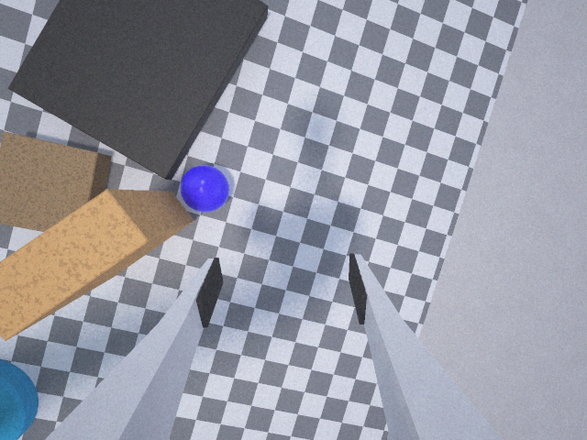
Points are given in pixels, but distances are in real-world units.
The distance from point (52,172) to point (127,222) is 14.7 centimeters.
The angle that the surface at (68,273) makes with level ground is 0 degrees.
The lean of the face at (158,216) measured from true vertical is 0 degrees.
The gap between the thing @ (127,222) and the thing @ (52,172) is 0.6 centimeters.
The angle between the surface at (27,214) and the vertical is 90 degrees.
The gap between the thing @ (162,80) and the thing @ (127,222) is 1.1 centimeters.
